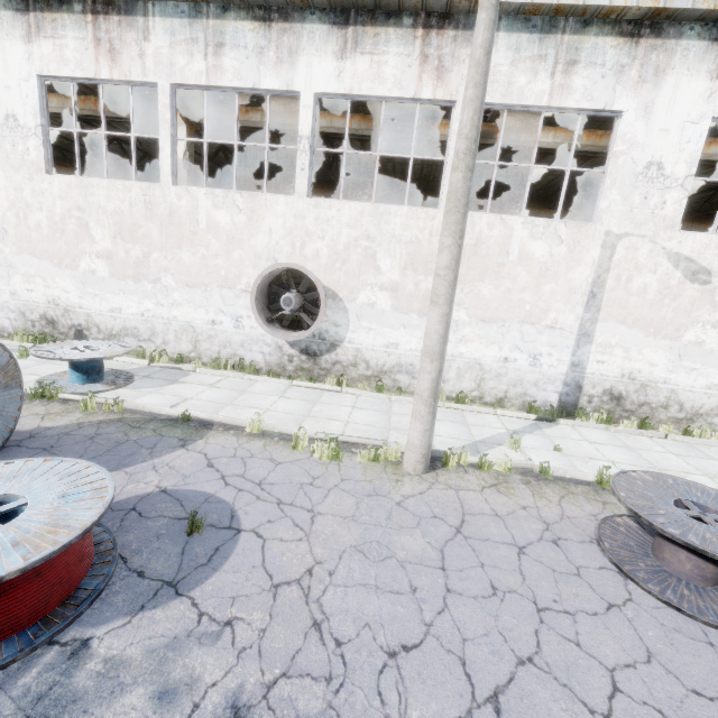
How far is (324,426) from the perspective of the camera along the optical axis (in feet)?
27.0

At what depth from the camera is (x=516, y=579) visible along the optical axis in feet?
14.8

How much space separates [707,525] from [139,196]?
14430 millimetres

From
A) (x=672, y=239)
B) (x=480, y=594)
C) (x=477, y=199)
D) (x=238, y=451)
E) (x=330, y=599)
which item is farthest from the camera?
(x=477, y=199)

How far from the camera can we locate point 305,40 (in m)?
9.32

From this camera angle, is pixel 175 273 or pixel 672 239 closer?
pixel 672 239

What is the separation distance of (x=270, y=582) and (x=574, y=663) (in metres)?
3.22

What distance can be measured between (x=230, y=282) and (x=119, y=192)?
4222mm

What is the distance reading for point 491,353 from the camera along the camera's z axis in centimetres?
1051

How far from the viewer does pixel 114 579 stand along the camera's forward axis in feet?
12.8

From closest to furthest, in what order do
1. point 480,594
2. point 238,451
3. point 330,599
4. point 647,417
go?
point 330,599 → point 480,594 → point 238,451 → point 647,417

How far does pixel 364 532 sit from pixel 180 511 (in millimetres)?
2608

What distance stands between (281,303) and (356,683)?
870cm

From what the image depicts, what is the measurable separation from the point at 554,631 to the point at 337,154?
23031 millimetres

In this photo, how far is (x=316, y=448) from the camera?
688 centimetres

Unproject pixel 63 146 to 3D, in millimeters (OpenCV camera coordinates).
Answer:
(-21345, -15351, 25922)

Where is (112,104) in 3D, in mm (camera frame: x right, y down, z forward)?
(-8955, -9240, 13055)

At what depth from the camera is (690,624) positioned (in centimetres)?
414

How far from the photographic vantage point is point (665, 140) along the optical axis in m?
8.84

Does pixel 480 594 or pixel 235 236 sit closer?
pixel 480 594

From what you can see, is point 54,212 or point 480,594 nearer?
point 480,594

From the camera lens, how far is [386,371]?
11.0 m

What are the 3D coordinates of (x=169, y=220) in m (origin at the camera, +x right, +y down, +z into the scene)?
(-5.69, -4.17, 10.80)
